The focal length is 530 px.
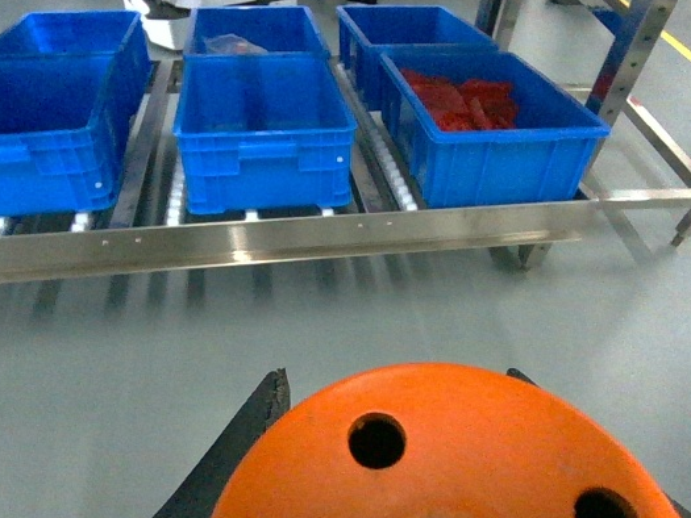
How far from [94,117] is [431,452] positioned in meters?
1.046

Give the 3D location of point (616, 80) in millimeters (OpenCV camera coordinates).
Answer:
(536, -353, 1066)

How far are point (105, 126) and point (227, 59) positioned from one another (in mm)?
355

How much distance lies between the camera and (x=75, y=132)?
2.967ft

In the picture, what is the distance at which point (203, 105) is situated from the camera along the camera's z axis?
1.299 meters

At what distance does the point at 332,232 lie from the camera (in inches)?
40.18

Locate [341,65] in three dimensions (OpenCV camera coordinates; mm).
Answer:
(-14, -615, 1704)

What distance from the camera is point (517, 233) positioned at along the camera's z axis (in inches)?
44.22

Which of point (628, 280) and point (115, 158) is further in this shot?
point (628, 280)

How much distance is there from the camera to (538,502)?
7.0 cm

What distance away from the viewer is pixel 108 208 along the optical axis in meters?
1.043

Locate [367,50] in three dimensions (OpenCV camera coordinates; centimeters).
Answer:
(5.5, -52.7, 136.0)

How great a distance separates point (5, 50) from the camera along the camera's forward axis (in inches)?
53.42

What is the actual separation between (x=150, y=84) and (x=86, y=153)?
2.348 feet

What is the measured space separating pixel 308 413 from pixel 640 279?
160.6cm

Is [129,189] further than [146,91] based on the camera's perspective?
No

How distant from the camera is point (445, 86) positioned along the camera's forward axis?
131.2cm

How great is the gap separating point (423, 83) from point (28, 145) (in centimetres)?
87.8

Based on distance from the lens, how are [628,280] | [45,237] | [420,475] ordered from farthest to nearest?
[628,280]
[45,237]
[420,475]

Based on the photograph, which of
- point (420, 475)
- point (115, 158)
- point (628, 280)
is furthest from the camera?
point (628, 280)

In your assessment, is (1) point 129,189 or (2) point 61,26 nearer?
(1) point 129,189

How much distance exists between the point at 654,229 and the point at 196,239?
1.383 m

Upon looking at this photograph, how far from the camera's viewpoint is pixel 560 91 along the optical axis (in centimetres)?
117.5
